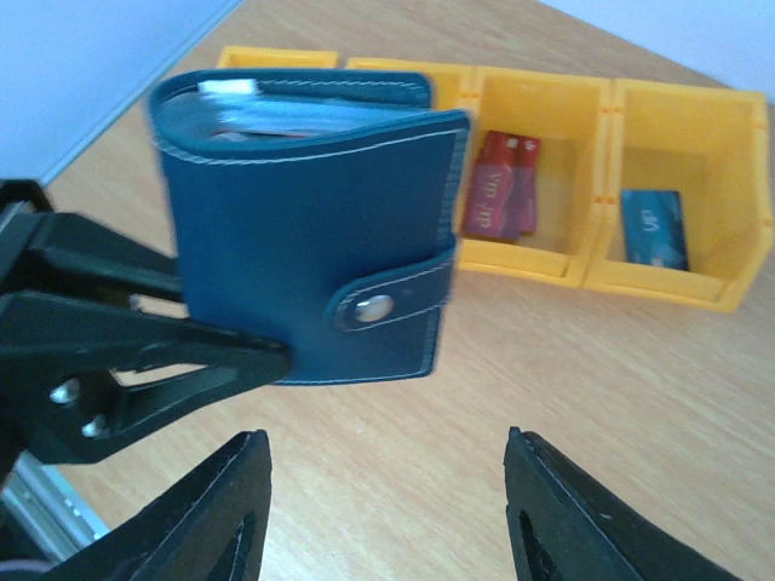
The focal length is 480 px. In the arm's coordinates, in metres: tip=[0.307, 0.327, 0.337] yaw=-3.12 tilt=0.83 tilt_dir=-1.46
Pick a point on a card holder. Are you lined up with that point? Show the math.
Card holder: at (309, 230)
Going straight down, the gripper lands at: (428, 470)
Offset right in the image ≈ -0.019 m
Offset up in the image ≈ 0.052 m
Image right, in the arm's axes = (cos(yaw), sin(yaw)) = (cos(-3.12), sin(-3.12)) = (-1.000, -0.022)
Image up, in the arm's axes = (-sin(yaw), cos(yaw)) = (0.022, -1.000)
Move = offset right × image right + offset up × image up = -0.019 × (-1.000, -0.022) + 0.052 × (0.022, -1.000) = (0.020, -0.052) m
Goal = tip + move = (0.307, 0.327) + (0.020, -0.052) = (0.327, 0.275) m
Distance to move = √(0.020² + (-0.052)²) = 0.056 m
Lined up (within 0.02 m)? 0.056 ≥ 0.02, so no
